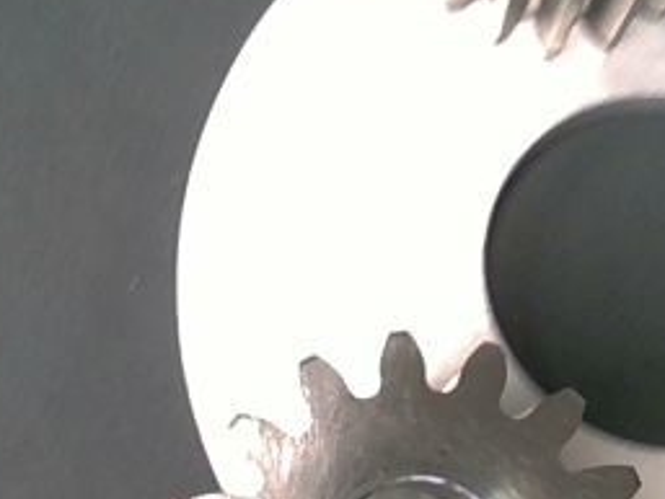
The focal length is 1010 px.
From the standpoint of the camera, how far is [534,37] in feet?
0.476

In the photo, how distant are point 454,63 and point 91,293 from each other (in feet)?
0.203

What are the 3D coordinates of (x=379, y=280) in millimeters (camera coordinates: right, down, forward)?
(6, 4, 139)

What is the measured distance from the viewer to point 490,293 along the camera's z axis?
0.471 ft

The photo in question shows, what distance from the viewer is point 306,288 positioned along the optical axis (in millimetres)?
139

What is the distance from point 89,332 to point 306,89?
4.7 centimetres

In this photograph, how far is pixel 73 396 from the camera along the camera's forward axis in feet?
0.472

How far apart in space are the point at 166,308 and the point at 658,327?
70 millimetres

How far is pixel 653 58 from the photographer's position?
144mm

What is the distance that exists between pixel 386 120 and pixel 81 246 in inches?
1.90

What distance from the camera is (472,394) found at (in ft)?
0.292

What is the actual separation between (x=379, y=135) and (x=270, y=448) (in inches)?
2.59

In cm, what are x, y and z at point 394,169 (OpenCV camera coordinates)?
(0.9, -1.1, 14.2)

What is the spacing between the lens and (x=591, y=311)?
143 millimetres

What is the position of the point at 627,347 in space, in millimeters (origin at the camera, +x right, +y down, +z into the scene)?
(41, 14, 142)

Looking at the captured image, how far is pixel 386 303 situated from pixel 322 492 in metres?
0.055

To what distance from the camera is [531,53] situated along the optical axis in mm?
145

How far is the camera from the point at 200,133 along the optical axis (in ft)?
0.496

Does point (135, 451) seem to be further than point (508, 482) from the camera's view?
Yes

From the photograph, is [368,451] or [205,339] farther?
[205,339]
